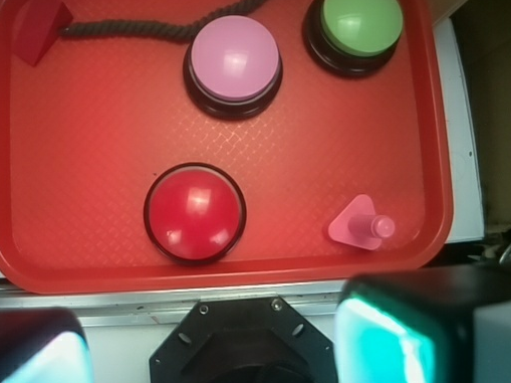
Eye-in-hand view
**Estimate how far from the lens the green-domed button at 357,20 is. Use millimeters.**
about 266 mm

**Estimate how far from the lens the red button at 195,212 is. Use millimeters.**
about 253 mm

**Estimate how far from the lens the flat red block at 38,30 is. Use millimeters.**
about 288 mm

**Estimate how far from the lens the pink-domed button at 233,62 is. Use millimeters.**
about 258 mm

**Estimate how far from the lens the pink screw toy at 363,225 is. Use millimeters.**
about 265 mm

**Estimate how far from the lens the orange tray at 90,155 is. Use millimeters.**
about 291 mm

